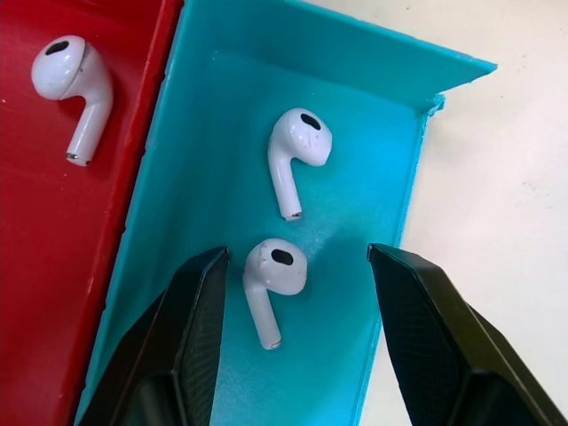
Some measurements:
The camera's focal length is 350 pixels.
Give me the difference in range between pixel (320, 209) and pixel (239, 27), the first being farther. Measure in cm. Round it. Answer: 2cm
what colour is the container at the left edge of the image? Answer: The container at the left edge is red.
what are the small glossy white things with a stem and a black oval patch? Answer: wireless earbuds
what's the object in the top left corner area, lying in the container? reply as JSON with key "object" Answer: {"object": "earbud"}
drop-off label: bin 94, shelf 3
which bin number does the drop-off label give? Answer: The drop-off label gives bin 94.
What distance is the light blue tray located at (355, 106) from the camera at, in cm? Round it. Answer: 12cm
